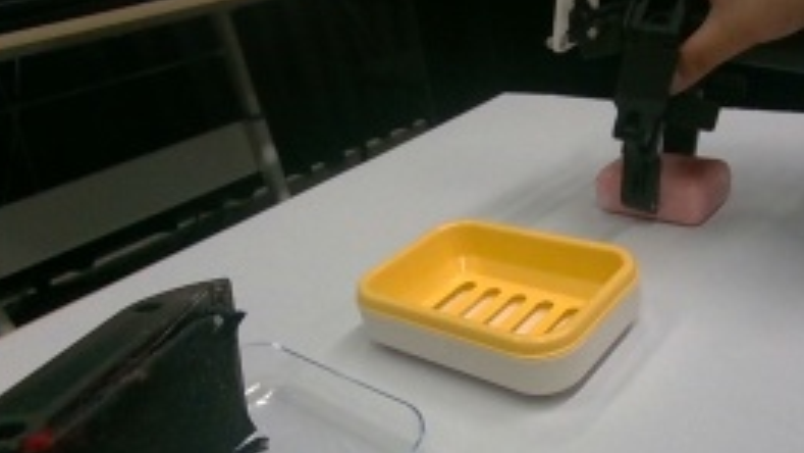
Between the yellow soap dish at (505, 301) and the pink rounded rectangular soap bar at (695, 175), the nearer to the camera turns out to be the yellow soap dish.
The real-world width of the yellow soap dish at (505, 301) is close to 13.7 cm.
